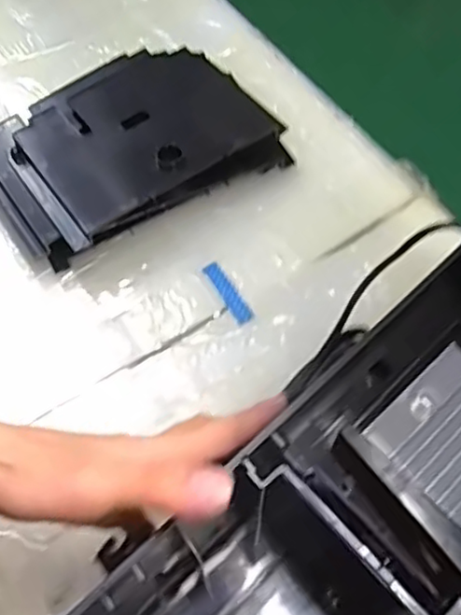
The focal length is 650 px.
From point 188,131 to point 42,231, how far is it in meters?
0.129

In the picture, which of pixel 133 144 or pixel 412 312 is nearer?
pixel 412 312

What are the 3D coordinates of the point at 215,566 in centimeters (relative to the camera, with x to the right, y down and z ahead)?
(-1.1, 13.9, 38.6)

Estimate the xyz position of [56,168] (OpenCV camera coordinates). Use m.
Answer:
(-0.122, -0.097, 0.441)

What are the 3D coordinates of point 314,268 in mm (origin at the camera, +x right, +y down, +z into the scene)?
(59, -29, 477)

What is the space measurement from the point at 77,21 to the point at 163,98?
6.72 inches

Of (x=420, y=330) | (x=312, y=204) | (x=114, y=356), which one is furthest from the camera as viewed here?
(x=312, y=204)

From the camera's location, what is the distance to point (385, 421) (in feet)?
1.037

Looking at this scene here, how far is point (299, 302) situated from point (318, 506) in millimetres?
192

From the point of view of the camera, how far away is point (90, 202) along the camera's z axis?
1.414ft

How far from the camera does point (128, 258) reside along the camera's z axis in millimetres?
476

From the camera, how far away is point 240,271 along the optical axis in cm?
47.2

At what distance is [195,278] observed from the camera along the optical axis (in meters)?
0.471

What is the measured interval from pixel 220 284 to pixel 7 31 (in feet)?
1.103

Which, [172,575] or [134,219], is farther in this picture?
[134,219]

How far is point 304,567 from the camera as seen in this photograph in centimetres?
38.7

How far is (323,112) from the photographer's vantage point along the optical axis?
1.751 ft

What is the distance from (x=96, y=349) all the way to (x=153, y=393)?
0.164 feet

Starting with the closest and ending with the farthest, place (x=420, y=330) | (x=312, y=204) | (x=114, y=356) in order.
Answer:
(x=420, y=330) < (x=114, y=356) < (x=312, y=204)

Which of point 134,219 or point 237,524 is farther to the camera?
point 134,219

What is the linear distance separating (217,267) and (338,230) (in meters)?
0.092

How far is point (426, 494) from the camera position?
0.305 m

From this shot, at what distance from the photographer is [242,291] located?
0.466 meters
